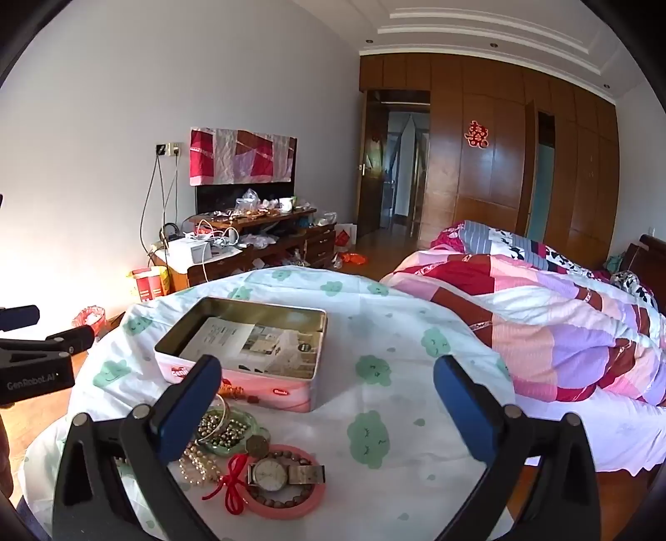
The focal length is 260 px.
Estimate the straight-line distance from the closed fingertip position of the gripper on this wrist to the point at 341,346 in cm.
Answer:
24.2

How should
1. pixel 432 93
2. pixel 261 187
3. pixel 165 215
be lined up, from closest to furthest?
1. pixel 165 215
2. pixel 261 187
3. pixel 432 93

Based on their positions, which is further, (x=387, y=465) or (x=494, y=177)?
(x=494, y=177)

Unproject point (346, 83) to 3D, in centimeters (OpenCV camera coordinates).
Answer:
(25.4, -243.2, 239.8)

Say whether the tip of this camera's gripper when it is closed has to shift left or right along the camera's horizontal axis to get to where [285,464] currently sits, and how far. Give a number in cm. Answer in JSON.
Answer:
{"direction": "left", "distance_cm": 3.6}

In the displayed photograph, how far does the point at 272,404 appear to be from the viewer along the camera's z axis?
0.249m

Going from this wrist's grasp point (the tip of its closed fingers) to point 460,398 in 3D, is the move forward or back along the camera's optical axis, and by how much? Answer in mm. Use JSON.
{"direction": "back", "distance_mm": 53}

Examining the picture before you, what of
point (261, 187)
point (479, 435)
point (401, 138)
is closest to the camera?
point (479, 435)

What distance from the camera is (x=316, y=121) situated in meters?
2.202

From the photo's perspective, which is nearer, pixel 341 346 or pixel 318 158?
pixel 341 346

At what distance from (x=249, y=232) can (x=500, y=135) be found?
9.357 feet

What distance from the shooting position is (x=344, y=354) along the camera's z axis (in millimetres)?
347

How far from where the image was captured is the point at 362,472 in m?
0.183

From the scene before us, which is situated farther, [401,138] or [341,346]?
[401,138]

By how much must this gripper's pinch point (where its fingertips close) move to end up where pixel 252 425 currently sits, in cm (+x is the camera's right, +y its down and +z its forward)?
(-7.4, 10.4, 8.8)

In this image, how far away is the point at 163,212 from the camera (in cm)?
130.8

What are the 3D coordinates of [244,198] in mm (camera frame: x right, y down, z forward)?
(-546, -574, 1601)

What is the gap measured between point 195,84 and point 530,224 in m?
3.207

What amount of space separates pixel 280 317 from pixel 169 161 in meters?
1.464

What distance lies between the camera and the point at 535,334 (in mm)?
435

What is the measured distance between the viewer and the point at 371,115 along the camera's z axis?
290.3cm

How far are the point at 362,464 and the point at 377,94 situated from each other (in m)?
3.914

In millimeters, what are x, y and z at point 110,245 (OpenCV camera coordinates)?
(-1233, -217, 1069)

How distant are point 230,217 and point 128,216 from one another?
25.78 inches

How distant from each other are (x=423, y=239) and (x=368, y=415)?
10.297 ft

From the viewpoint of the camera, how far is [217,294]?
1.526 feet

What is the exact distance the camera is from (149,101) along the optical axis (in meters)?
0.930
